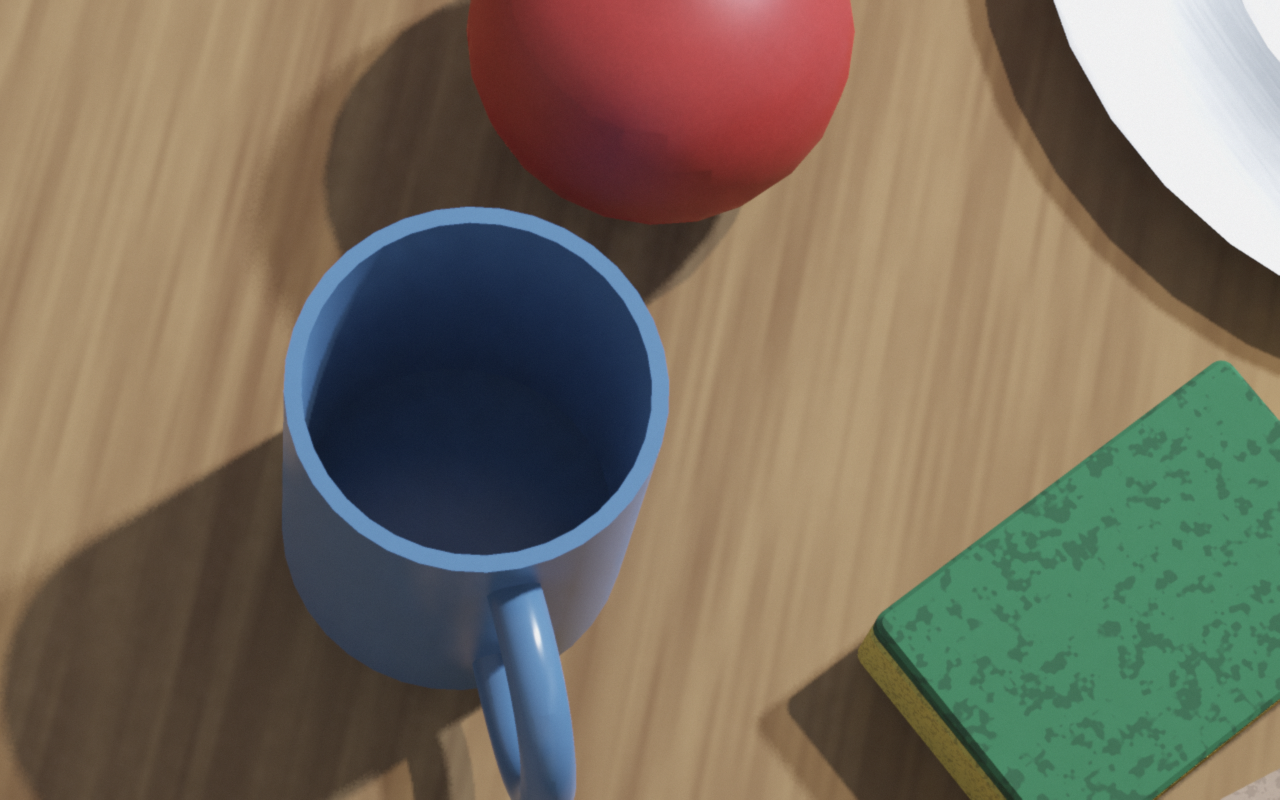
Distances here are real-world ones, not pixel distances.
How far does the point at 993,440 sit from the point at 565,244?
0.408ft

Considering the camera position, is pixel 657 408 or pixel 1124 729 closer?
pixel 657 408

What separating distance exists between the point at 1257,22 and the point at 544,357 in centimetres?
17.4

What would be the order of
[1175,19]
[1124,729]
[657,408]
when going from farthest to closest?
[1175,19] → [1124,729] → [657,408]

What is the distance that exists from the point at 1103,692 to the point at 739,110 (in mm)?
129

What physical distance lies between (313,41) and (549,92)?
0.078m

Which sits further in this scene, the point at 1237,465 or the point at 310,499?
the point at 1237,465

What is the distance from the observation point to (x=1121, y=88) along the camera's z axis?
736 mm

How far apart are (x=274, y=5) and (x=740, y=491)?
139 mm

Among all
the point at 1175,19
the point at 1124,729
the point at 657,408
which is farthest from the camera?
the point at 1175,19

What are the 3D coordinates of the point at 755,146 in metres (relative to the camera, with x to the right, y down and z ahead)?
(0.022, -0.048, 0.687)

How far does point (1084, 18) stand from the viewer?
2.429 feet

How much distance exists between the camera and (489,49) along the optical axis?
69.1 cm

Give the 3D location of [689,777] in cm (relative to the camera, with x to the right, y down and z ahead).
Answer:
(1.0, 7.3, 69.8)

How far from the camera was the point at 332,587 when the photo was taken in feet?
2.185

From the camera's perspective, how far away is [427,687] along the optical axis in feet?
2.291

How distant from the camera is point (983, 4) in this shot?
2.482 feet

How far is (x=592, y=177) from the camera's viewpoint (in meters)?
0.691

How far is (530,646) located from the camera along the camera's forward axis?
2.057ft

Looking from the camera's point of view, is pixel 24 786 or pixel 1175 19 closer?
pixel 24 786

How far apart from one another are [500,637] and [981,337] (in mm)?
149

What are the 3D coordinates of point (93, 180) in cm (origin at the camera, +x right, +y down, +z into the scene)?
(-10.9, -4.4, 72.5)

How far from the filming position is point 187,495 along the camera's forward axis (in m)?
0.706
